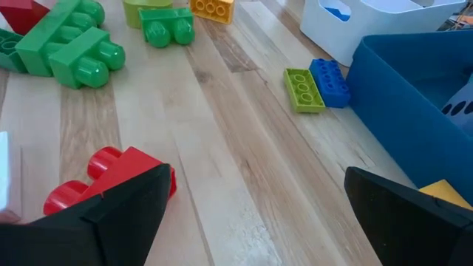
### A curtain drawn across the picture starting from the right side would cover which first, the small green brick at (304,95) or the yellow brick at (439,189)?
the yellow brick

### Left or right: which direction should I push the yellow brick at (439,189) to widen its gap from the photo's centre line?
right

